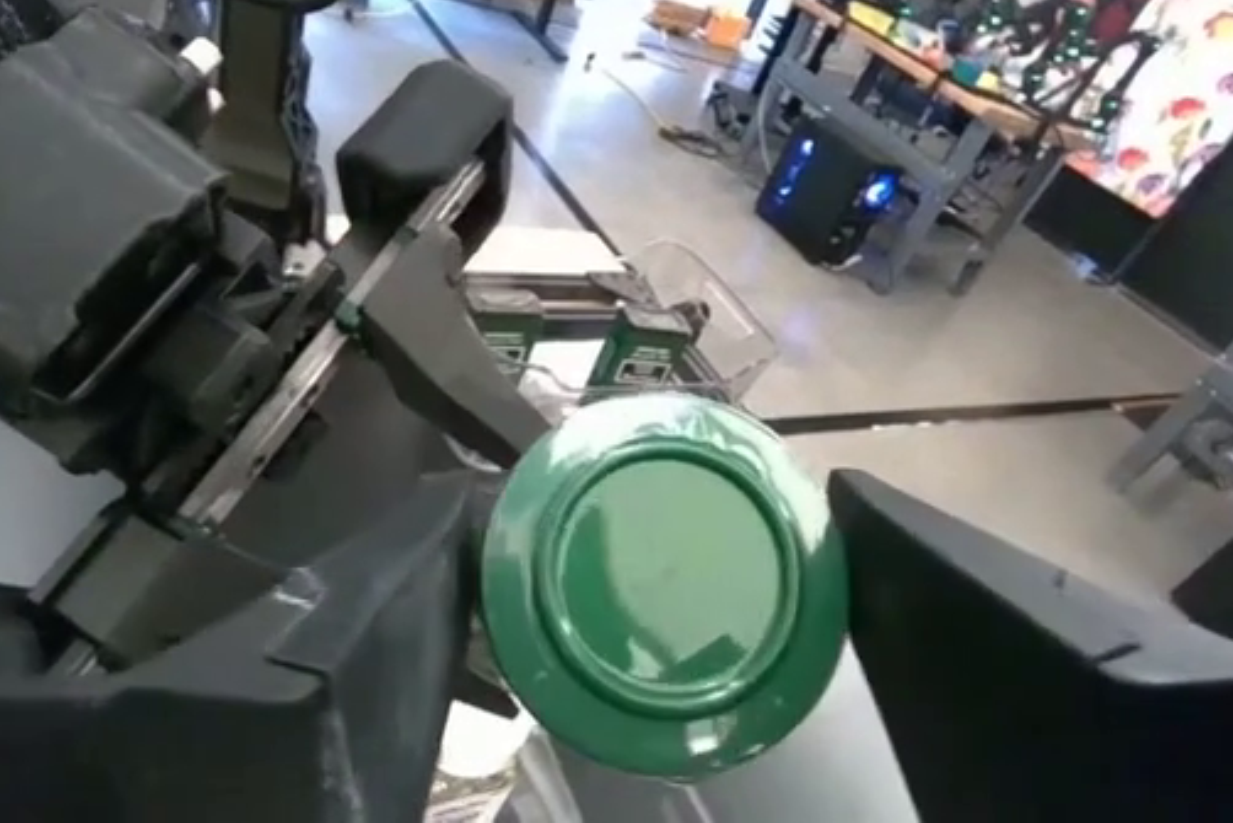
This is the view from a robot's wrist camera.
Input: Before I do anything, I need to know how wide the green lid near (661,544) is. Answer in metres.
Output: 0.04 metres.
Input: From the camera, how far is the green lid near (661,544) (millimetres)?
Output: 93 millimetres.
